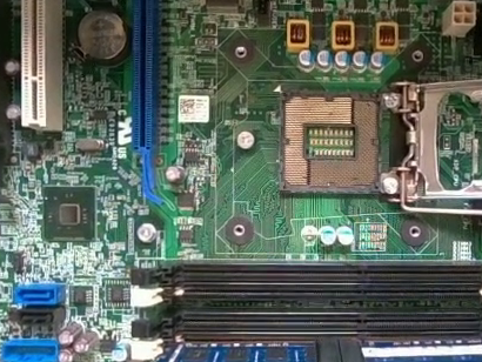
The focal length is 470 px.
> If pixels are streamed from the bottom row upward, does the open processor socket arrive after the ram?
yes
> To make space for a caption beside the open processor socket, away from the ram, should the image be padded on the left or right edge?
right
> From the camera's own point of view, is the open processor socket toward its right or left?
right
